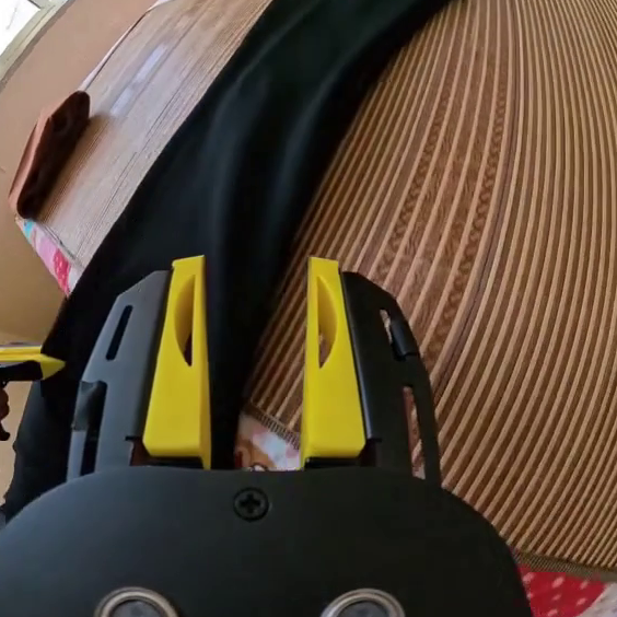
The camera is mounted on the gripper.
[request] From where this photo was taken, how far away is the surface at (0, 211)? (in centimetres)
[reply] 83.0 cm
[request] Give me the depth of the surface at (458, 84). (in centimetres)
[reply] 18.9 cm
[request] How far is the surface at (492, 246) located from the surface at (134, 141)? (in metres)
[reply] 0.481 m
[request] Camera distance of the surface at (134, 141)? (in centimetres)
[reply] 37.2 cm
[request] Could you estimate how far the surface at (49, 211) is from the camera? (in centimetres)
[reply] 44.3 cm
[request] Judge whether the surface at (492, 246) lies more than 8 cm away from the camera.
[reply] Yes
